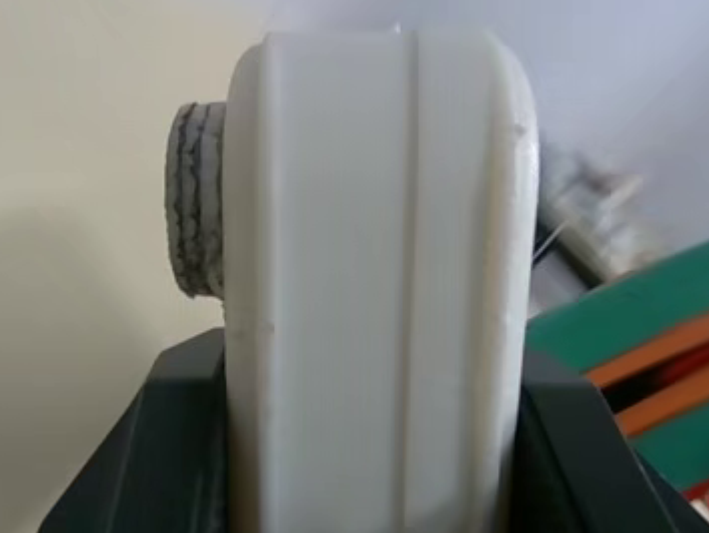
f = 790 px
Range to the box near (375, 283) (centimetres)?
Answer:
7.0 centimetres
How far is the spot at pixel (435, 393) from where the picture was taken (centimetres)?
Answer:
6.9 centimetres
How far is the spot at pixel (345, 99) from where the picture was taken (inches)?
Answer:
2.8 inches
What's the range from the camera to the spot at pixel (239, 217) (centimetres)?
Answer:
7.1 centimetres
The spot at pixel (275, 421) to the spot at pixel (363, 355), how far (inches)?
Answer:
0.4 inches
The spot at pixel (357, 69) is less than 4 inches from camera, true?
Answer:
Yes
